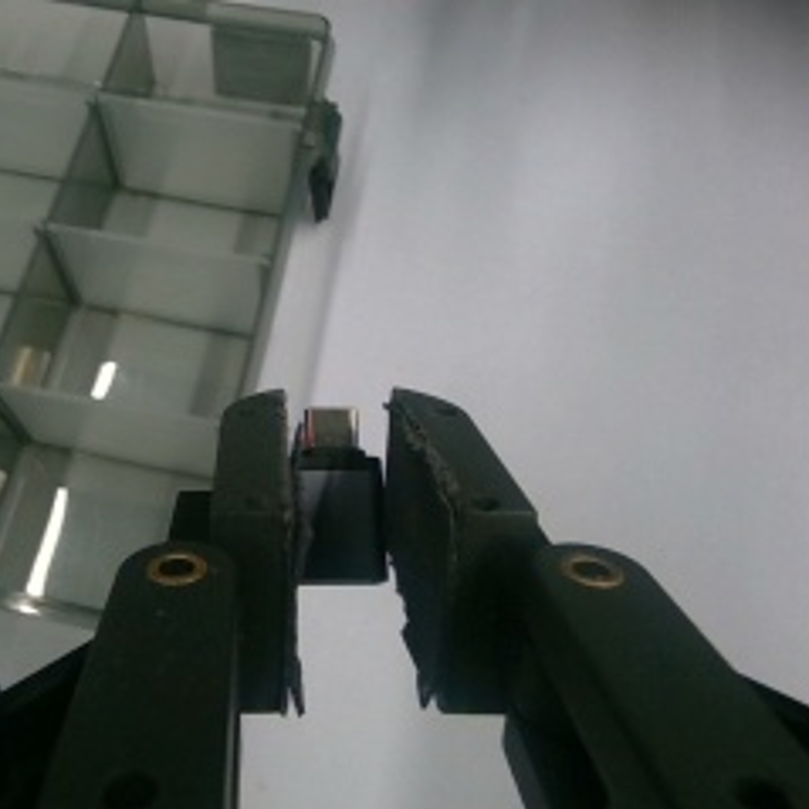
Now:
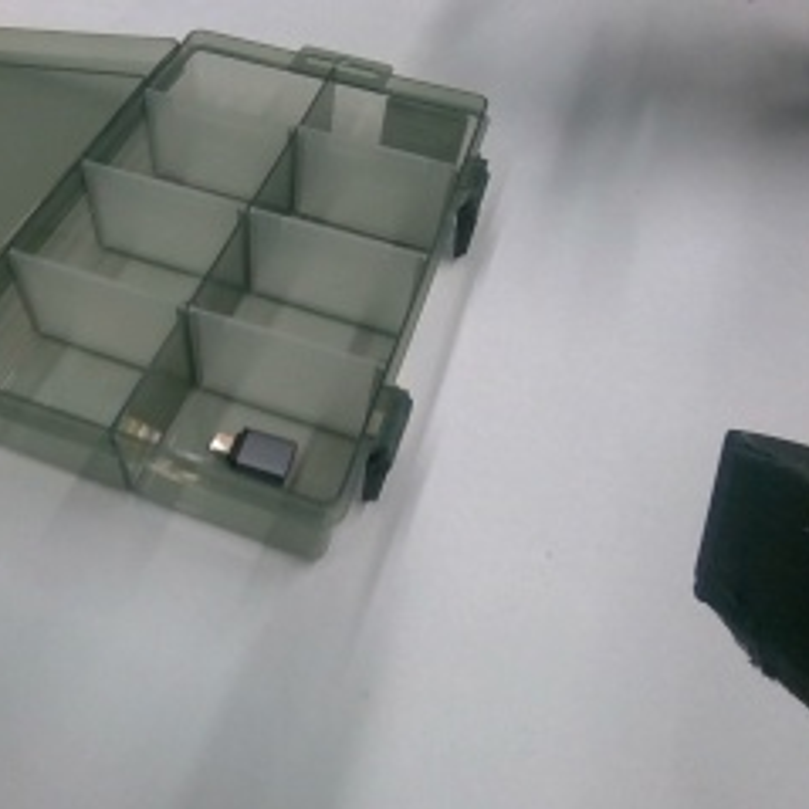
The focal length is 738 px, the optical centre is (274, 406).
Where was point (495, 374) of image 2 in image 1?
[374, 365]
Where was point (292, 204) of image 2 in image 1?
[116, 179]
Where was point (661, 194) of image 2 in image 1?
[547, 100]
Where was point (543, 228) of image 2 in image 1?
[415, 165]
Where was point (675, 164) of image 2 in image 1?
[560, 56]
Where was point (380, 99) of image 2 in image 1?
[204, 31]
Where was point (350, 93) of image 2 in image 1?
[165, 25]
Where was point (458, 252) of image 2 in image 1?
[319, 215]
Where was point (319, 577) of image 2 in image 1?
hidden
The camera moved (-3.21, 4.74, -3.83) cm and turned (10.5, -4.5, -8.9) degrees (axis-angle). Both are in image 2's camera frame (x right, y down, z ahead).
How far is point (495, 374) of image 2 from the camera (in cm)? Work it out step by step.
Same point in image 1: (374, 365)
Lens distortion: small
Without the rotation = (374, 365) rotated by (-10.5, 4.5, 8.9) degrees = (429, 522)
Parallax in y = 522 - 374 = 148 px
Pixels from centre = 522 - 406 = 116 px
Depth = (focal length * move down - pixels from centre * move ahead) / parallax = (738 * 4.74 - 116 * (-3.83)) / 148 = (3498.12 - (-444.28)) / 148 = 3942.4 / 148 = 26.6 cm
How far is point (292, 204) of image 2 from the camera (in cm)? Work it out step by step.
Same point in image 1: (116, 179)
Lens distortion: small
Without the rotation = (116, 179) rotated by (-10.5, 4.5, 8.9) degrees = (205, 306)
Parallax in y = 306 - 204 = 102 px
Pixels from centre = 306 - 406 = -100 px
Depth = (focal length * move down - pixels from centre * move ahead) / parallax = (738 * 4.74 - (-100) * (-3.83)) / 102 = (3498.12 - 383) / 102 = 3115.12 / 102 = 30.5 cm
